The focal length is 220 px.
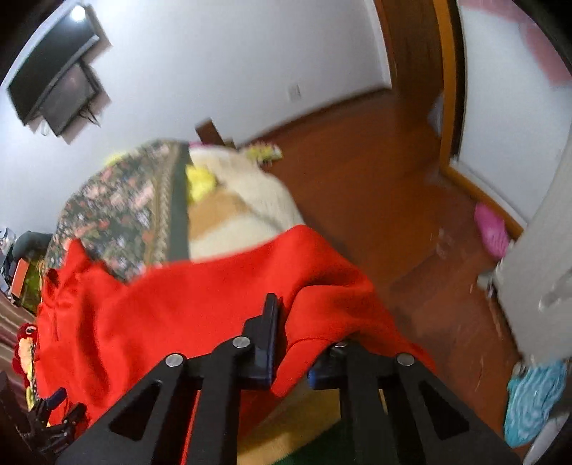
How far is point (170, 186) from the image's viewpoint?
298mm

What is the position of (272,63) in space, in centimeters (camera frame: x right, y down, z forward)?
(-10.2, -114.2, 106.9)

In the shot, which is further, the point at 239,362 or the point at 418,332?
the point at 418,332

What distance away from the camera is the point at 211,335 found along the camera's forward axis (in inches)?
5.18

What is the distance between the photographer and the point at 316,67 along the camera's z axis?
3.882 feet

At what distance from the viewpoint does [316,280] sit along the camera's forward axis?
11.1 cm

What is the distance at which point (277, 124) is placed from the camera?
55.45 inches

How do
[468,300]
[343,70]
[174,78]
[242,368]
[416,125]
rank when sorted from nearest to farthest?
[242,368], [468,300], [174,78], [416,125], [343,70]

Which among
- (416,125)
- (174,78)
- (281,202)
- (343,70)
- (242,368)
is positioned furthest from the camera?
(343,70)

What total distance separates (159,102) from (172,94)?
0.305ft

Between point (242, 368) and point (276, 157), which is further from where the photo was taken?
point (276, 157)

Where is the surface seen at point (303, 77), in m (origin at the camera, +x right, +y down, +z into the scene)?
(0.105, -1.134, 1.211)

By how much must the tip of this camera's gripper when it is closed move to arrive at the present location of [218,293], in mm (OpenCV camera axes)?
(-51, 0, 19)

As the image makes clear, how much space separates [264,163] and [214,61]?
29.38 inches

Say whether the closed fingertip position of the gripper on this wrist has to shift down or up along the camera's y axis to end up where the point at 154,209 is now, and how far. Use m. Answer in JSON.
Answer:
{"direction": "up", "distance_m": 0.083}

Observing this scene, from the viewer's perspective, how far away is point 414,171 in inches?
34.81

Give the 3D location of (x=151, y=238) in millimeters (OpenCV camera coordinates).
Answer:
(-169, -4, 235)

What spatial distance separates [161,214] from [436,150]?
1250 millimetres

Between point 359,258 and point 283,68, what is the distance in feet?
4.224

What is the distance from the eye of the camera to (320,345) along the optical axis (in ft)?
0.246

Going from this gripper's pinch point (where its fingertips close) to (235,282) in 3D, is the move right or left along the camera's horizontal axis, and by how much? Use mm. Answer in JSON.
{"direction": "left", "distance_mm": 38}

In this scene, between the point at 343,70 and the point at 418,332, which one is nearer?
the point at 418,332

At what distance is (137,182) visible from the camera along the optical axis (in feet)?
1.258

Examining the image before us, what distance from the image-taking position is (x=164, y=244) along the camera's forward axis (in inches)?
8.39

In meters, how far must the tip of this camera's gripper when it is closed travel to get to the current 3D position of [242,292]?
0.036

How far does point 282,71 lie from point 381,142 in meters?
0.799

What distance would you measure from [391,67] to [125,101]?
1.907m
